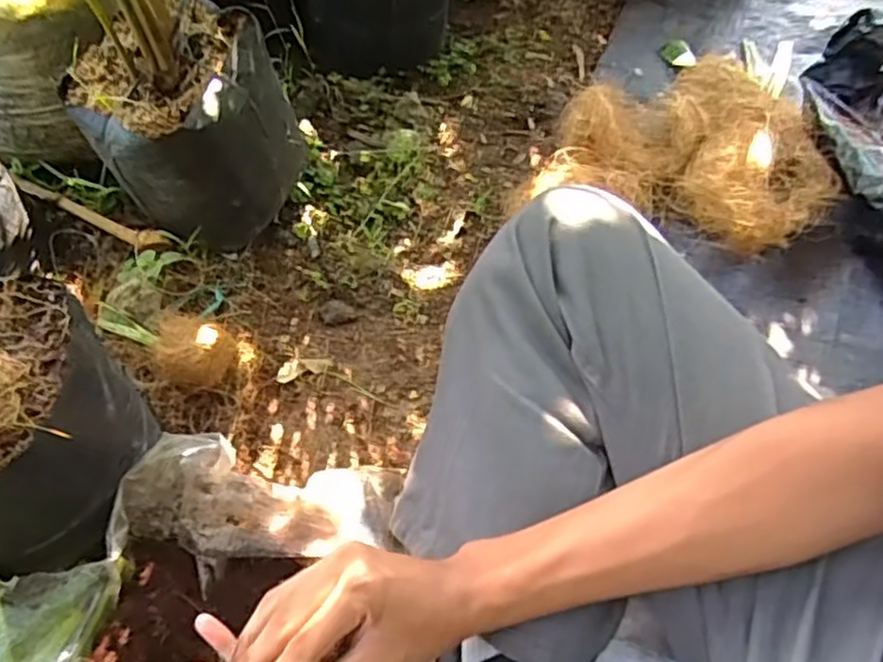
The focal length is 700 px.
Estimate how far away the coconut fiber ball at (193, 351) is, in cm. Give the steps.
Edge pixels: (149, 350), (238, 350)
Physical size ≈ 8.8 cm
Size in the image = 238 − 149 = 89 px
Depth = focal length × physical size ÷ size in the image = 700 × 8.8 ÷ 89 = 69.2 cm
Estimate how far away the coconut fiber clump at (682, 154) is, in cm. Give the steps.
Edge pixels: (560, 115), (840, 182)
Physical size ≈ 31.9 cm
Size in the image = √((840 − 560)² + (182 − 115)²) = 288 px
Depth = focal length × physical size ÷ size in the image = 700 × 31.9 ÷ 288 = 77.5 cm
